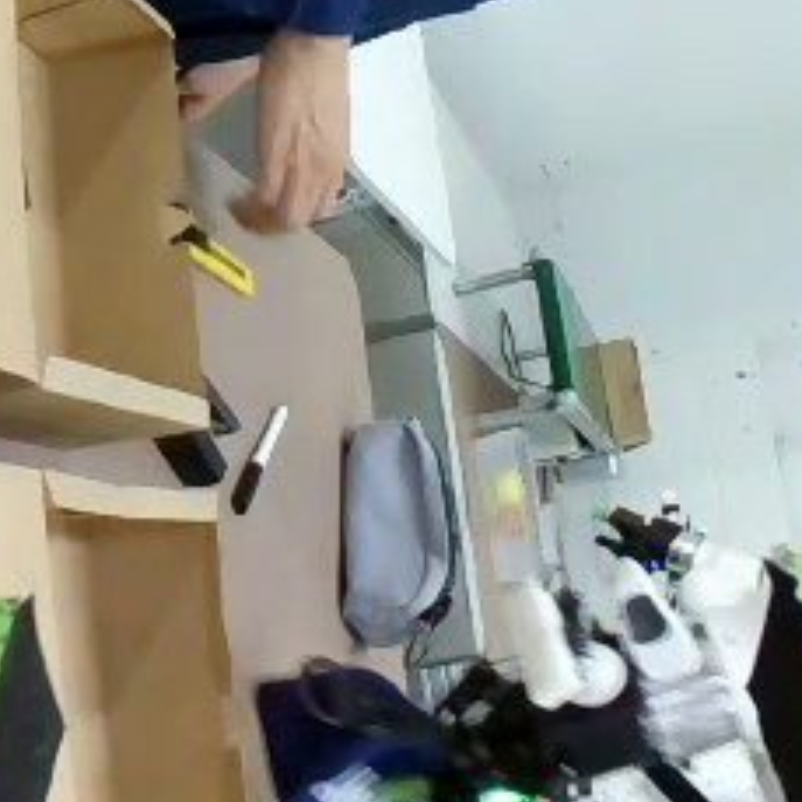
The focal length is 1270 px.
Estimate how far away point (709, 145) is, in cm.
393.2
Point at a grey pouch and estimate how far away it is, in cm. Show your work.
Pixel: (401, 551)
Endpoints: (399, 422), (399, 642)
Size in the image = 642 - 422 = 220 px
Actual size ≈ 20.7 cm
Depth = focal length · actual size / size in the image = 1270 · 20.7 / 220 = 119.5 cm
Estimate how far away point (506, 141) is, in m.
3.88
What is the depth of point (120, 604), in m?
0.69
